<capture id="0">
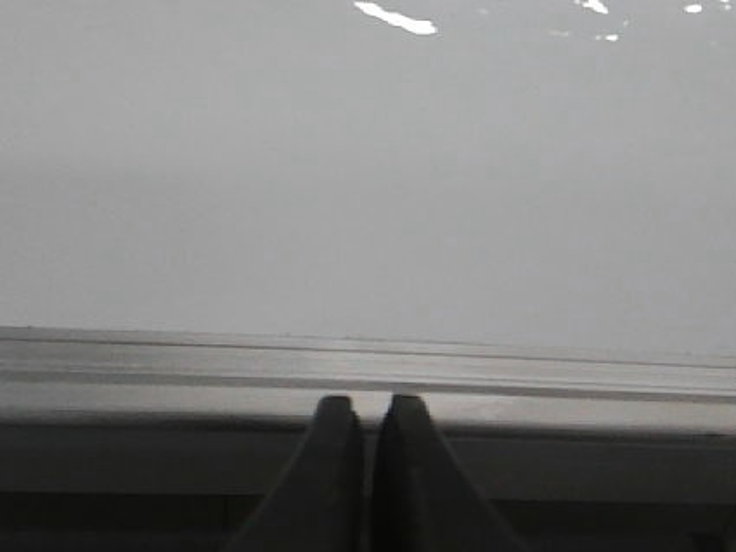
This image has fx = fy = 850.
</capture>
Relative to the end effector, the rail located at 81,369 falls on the left.
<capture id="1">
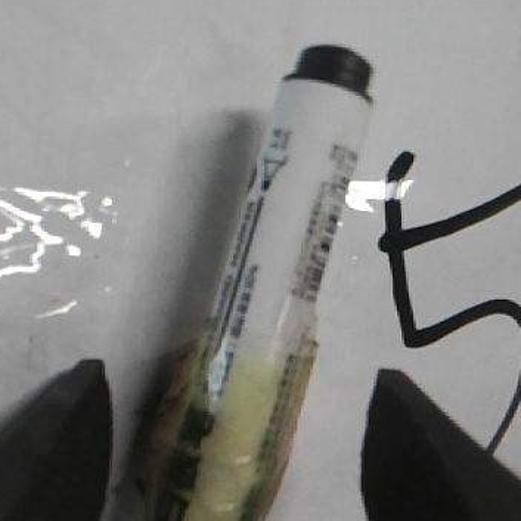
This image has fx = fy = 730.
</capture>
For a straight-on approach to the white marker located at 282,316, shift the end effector 0.7 centimeters right and 1.8 centimeters up.
